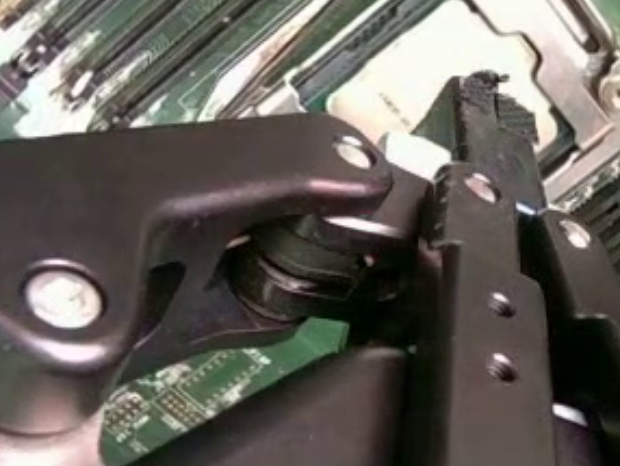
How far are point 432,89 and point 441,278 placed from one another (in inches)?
3.75

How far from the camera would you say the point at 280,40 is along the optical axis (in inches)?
7.35

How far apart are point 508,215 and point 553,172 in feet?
0.273

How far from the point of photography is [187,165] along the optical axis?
0.098 m

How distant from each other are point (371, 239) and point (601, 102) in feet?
0.336

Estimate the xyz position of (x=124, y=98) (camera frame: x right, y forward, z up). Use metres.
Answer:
(-0.040, 0.190, 0.029)

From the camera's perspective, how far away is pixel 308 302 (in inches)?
4.64

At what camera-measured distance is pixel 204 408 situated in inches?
9.17

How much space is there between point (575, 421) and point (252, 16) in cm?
11.8

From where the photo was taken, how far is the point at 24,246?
7.8 centimetres

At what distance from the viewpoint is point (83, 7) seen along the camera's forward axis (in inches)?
7.13

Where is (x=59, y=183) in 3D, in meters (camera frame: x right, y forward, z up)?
(-0.024, 0.087, 0.005)

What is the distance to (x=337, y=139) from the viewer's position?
0.116 metres

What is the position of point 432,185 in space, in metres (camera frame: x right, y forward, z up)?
(0.018, 0.127, 0.007)

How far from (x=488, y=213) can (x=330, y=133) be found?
25 millimetres

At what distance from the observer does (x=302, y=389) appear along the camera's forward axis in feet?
0.278

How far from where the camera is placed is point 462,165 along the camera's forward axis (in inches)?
5.00

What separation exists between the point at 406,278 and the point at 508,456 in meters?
0.043
